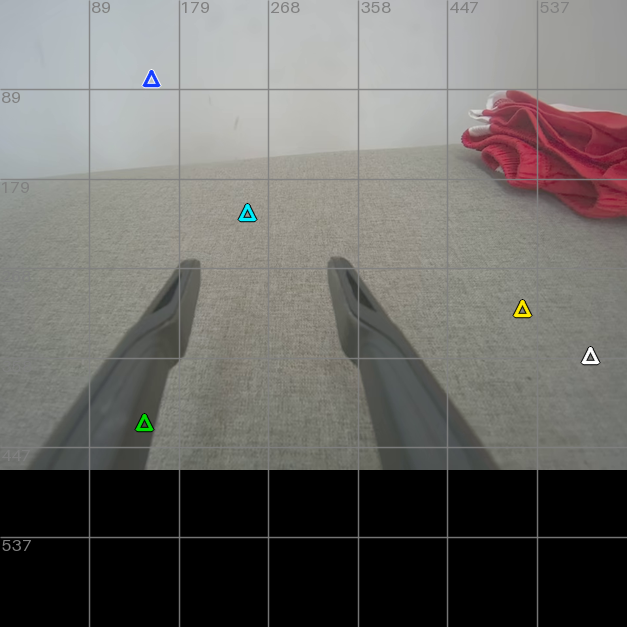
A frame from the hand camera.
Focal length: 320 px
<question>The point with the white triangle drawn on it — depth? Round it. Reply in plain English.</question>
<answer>The image puts the point with the white triangle drawn on it at a depth of 14 cm.</answer>
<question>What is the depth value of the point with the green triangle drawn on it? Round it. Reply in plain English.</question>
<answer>The range from the camera to the point with the green triangle drawn on it is 6 cm.</answer>
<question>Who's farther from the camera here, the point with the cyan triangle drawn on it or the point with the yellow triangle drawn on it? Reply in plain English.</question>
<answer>Measured from the camera, the farther of the point with the cyan triangle drawn on it and the point with the yellow triangle drawn on it is the point with the cyan triangle drawn on it.</answer>
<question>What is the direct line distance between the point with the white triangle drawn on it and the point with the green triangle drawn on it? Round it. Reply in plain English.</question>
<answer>The straight-line distance between the point with the white triangle drawn on it and the point with the green triangle drawn on it is 17 cm.</answer>
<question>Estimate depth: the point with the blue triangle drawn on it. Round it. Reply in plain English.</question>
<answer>Measured from the camera, the point with the blue triangle drawn on it is 45 cm away.</answer>
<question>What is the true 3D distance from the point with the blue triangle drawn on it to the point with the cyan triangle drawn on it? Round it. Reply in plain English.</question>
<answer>The point with the blue triangle drawn on it and the point with the cyan triangle drawn on it are 35 cm apart.</answer>
